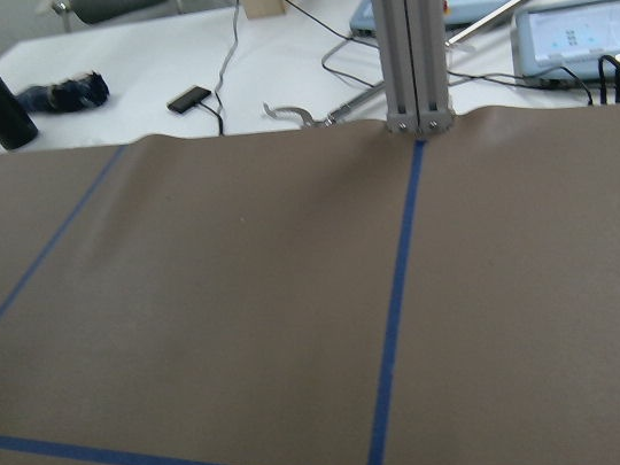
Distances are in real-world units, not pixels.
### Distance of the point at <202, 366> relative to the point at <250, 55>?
~30.5 in.

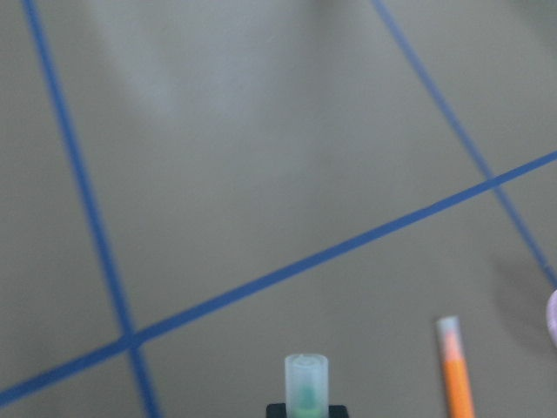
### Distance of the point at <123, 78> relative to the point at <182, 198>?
~5.5 in.

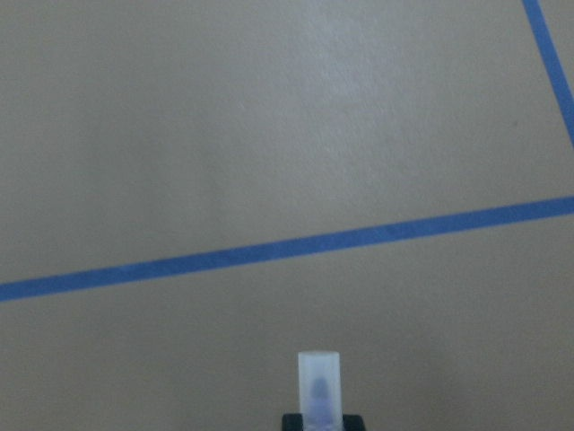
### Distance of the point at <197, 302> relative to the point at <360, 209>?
~3.9 in.

